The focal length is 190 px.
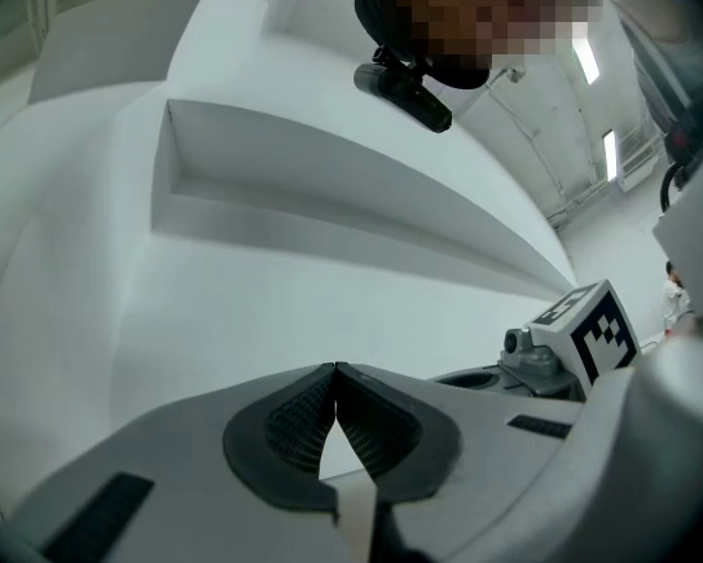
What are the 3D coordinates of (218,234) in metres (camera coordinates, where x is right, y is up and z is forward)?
(-0.220, 0.076, 0.275)

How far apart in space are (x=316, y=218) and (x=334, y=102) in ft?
0.857

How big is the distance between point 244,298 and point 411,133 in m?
0.561

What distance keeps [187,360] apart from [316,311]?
0.205 m

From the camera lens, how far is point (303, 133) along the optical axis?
0.255 meters

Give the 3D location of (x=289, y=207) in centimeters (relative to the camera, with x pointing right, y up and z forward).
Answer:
(-12.2, 14.7, 36.0)

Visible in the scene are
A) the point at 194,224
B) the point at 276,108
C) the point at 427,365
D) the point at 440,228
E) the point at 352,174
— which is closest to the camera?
the point at 276,108

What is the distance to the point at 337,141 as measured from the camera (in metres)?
0.275

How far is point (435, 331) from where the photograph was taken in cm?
43.1

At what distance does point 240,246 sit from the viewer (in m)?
0.288

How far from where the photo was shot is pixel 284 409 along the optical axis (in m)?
0.060

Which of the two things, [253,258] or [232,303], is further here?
[253,258]

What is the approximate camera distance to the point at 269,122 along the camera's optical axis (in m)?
0.226

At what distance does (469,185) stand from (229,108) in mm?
586

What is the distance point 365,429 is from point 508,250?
0.873 m

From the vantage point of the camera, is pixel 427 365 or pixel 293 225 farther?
pixel 427 365

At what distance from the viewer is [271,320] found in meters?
0.276

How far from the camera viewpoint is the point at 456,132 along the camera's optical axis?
927mm

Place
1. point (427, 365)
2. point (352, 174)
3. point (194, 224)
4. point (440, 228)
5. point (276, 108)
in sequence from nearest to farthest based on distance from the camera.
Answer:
point (276, 108) → point (194, 224) → point (352, 174) → point (427, 365) → point (440, 228)

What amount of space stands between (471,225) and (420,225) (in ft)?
0.536

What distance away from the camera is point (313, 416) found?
0.264 ft

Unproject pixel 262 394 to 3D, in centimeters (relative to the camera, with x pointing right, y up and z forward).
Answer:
(-3.4, -4.5, 6.7)

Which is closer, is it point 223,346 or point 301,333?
point 223,346
